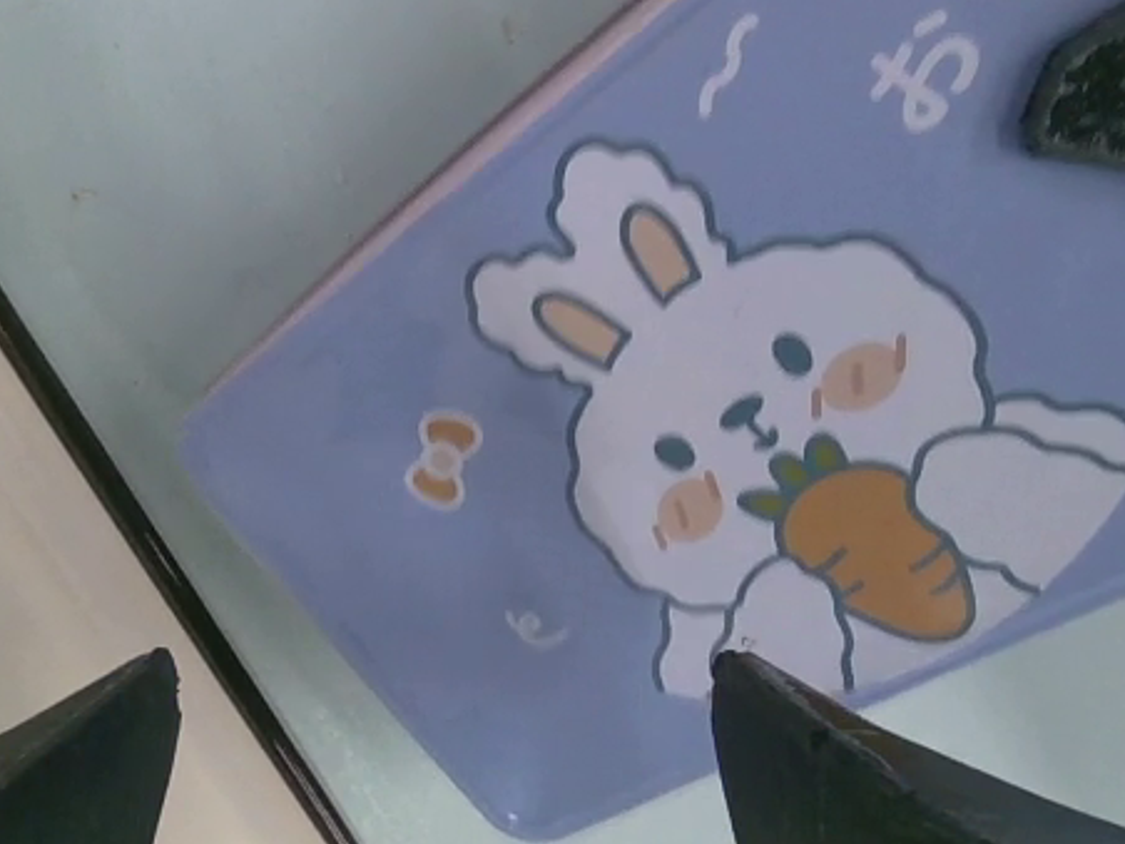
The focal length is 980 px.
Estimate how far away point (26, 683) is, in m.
0.217
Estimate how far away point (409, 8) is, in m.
0.226
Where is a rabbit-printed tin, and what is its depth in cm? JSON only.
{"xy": [745, 352], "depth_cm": 15.3}
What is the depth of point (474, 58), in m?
0.231
